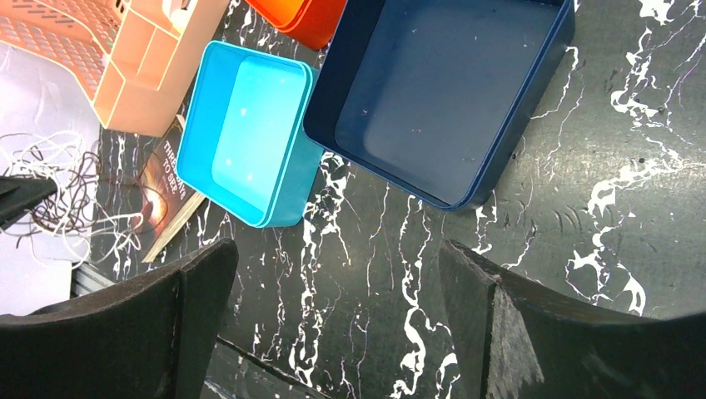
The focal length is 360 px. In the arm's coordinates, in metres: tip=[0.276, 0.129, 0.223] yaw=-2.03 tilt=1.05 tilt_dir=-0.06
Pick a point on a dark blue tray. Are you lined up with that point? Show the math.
Dark blue tray: at (440, 66)
Spot straight below the gripper: (474, 233)
Offset right in the image ≈ -0.027 m
Offset up in the image ≈ 0.158 m
Image right, in the arm's axes = (cos(yaw), sin(yaw)) = (cos(-2.03), sin(-2.03)) = (-0.443, -0.896)
Image up, in the arm's axes = (-sin(yaw), cos(yaw)) = (0.896, -0.443)
Move = offset right × image right + offset up × image up = -0.027 × (-0.443, -0.896) + 0.158 × (0.896, -0.443) = (0.154, -0.046) m
Target = tip + move = (0.276, 0.129) + (0.154, -0.046) = (0.430, 0.083) m
Distance to move = √(0.154² + (-0.046)²) = 0.161 m
Lined up (within 0.02 m)? 0.161 ≥ 0.02, so no
